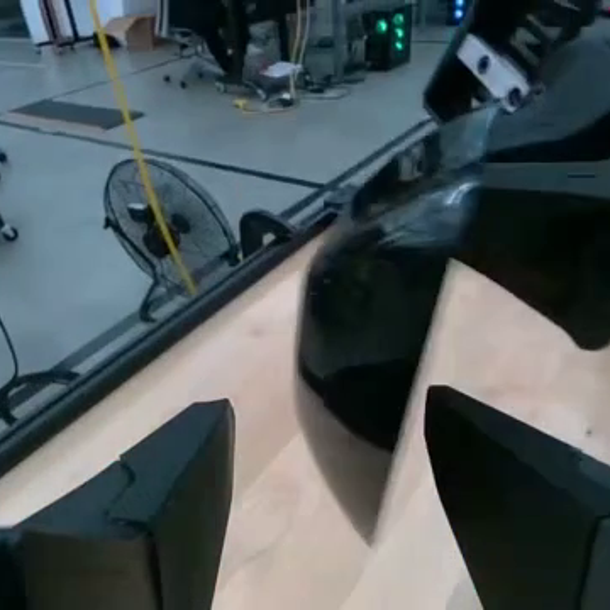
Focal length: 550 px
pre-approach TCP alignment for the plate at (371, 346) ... 0.009 m to the right, then 0.012 m up
